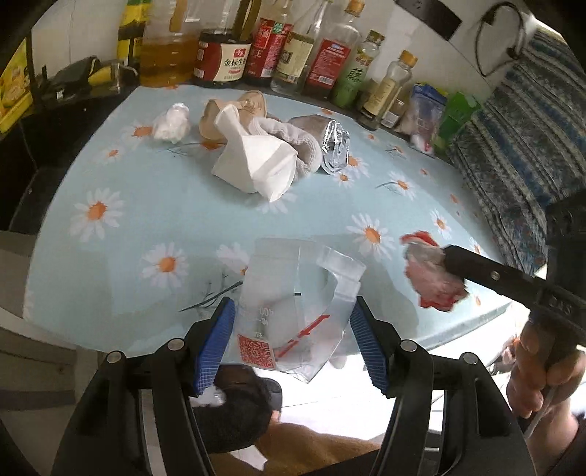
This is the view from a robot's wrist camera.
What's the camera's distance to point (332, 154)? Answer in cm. 25.4 cm.
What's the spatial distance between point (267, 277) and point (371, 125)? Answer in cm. 43.0 cm.
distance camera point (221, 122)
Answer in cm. 16.9 cm.
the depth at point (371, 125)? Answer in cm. 40.6 cm.
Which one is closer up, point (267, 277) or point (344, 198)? Point (267, 277).
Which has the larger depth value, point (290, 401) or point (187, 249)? Point (290, 401).
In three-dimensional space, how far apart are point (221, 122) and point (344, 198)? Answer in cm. 17.1 cm.
